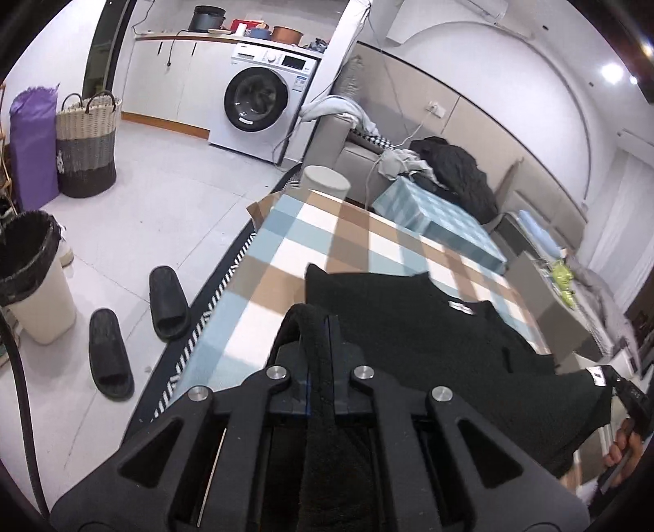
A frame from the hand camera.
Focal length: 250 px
Q: Would pixel (501, 179) be farther from the viewpoint than pixel (152, 174)? Return JSON.
A: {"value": true}
Q: Say the depth of pixel (403, 230). Measure in m. Roughly is fine. Return JSON.
A: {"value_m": 0.5}
Q: closer one? pixel (395, 164) / pixel (263, 235)
Return JSON.
A: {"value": "pixel (263, 235)"}
Q: Please determine how far apart pixel (263, 235) and pixel (152, 174) are. Measure in m. Roughly is fine. Return JSON.
A: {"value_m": 1.4}
Q: If I'm looking through this camera, how far away is pixel (200, 165)? Measure in m. Roughly is fine. Return JSON.
A: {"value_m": 1.5}
